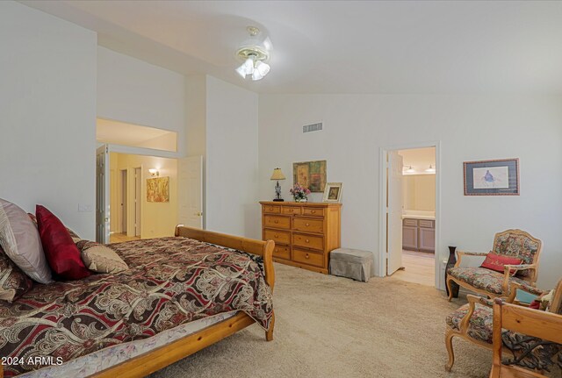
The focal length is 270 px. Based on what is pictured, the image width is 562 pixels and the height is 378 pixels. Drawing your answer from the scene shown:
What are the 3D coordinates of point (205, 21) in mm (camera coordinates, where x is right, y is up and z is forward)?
(-856, 1912, 3104)

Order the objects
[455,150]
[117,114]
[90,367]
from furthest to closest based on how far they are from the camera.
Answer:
[117,114] > [455,150] > [90,367]

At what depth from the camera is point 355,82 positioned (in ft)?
13.3

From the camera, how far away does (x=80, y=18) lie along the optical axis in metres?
3.44

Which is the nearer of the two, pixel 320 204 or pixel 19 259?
pixel 19 259

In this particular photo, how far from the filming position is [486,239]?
3.48m

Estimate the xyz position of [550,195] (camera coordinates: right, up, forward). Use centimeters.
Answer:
(305, -7, 309)

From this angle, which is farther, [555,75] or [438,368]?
[555,75]

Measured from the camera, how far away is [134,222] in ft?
26.7

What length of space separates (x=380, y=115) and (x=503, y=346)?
11.2 ft

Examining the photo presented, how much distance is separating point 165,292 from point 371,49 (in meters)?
3.02

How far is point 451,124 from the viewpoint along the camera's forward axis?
371 cm

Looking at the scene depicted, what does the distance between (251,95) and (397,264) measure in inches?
172

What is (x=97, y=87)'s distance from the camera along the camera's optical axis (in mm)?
4168

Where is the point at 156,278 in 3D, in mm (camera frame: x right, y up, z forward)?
(-832, -600, 1822)

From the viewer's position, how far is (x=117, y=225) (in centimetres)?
872

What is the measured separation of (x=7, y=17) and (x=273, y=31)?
10.0 ft

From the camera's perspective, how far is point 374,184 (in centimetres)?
441

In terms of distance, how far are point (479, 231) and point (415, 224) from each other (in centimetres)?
264

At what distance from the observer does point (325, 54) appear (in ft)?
10.8

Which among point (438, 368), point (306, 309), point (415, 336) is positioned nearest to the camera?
point (438, 368)

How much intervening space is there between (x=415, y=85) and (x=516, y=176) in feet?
5.43

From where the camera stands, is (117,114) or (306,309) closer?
(306,309)
